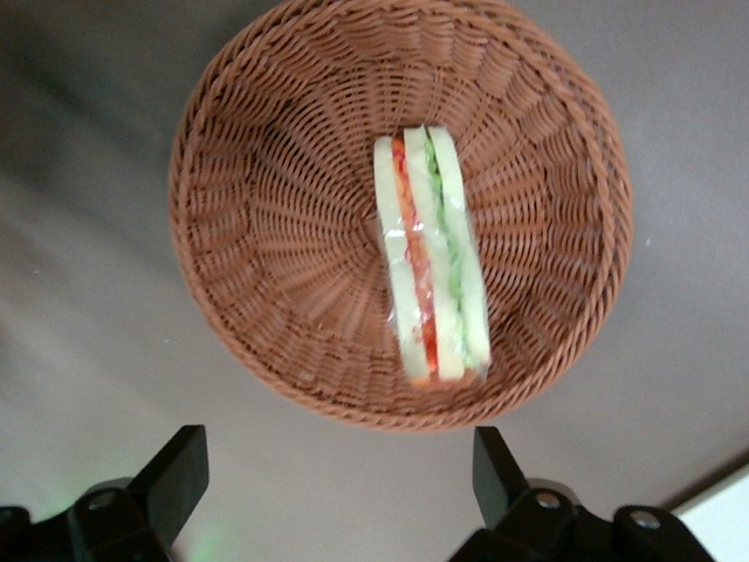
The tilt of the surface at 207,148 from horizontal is 60°.
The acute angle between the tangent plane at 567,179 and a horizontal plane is 64°.
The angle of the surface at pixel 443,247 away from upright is 44°.
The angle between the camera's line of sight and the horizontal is 64°.
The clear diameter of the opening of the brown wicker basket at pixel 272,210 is 273 mm.
